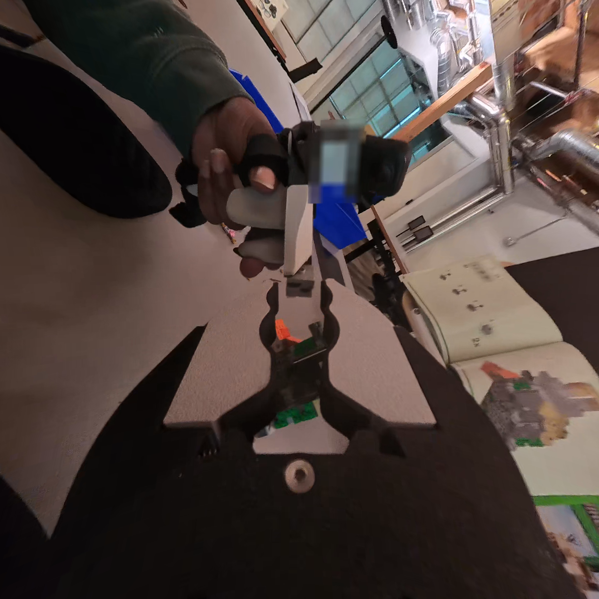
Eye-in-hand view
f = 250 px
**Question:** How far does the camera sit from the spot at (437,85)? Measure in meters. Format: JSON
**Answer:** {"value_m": 4.628}

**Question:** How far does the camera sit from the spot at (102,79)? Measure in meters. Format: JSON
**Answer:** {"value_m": 0.235}

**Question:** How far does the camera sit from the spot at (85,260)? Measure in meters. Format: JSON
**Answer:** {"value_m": 0.223}

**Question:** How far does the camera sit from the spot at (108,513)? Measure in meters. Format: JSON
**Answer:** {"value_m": 0.047}

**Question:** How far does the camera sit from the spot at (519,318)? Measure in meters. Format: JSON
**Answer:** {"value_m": 0.412}

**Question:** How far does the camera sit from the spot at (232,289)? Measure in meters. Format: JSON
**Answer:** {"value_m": 0.357}

